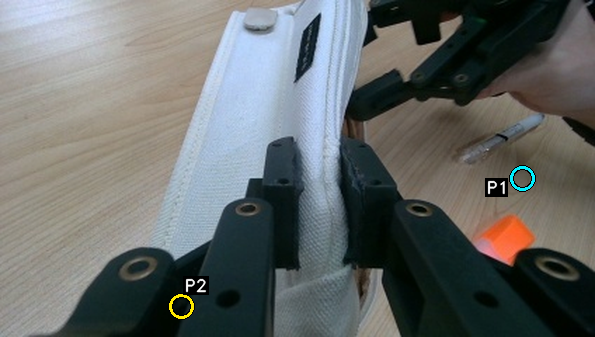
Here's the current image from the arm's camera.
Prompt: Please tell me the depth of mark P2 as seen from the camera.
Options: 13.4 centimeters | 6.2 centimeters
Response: 6.2 centimeters

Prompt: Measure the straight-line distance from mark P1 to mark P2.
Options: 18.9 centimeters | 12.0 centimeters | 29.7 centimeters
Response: 29.7 centimeters

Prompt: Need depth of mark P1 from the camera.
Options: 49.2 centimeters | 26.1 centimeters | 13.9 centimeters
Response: 26.1 centimeters

